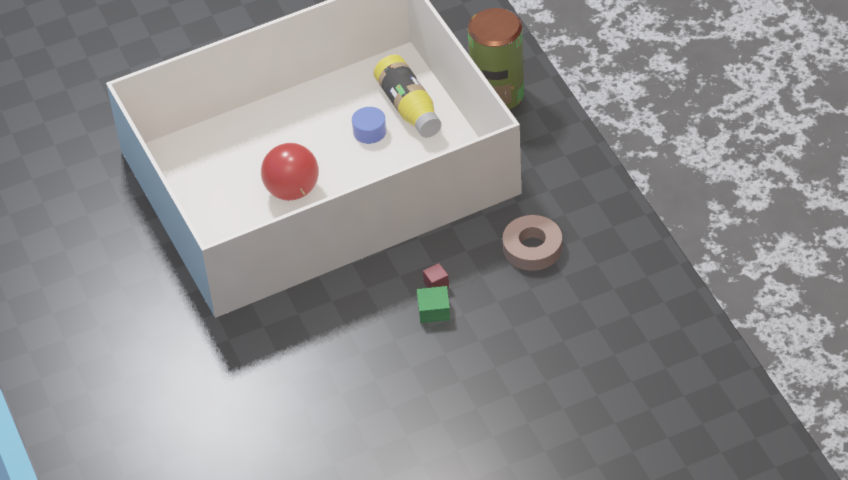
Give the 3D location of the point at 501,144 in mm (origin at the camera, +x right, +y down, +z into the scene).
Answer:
(90, -111, 2719)

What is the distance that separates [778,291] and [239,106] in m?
1.151

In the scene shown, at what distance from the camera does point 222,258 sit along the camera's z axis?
2633mm

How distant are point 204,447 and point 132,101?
479 mm

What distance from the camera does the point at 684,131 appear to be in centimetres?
394.8

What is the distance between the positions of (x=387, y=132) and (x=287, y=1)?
0.913 ft

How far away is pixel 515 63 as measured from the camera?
2.834 meters

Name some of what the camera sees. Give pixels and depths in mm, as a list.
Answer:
- cylinder (369, 125): 2849 mm

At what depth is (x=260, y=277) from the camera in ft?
8.813

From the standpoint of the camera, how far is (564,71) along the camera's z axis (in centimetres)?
405.6

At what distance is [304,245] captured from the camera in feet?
8.801

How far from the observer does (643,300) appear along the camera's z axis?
268.2cm

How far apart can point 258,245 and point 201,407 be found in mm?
194

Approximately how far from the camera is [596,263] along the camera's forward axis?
2.722 metres

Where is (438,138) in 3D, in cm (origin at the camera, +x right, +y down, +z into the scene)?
(1.8, -12.4, 286.2)

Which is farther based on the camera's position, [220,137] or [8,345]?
[220,137]

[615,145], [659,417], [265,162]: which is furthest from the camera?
[615,145]

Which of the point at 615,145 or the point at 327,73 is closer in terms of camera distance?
the point at 327,73
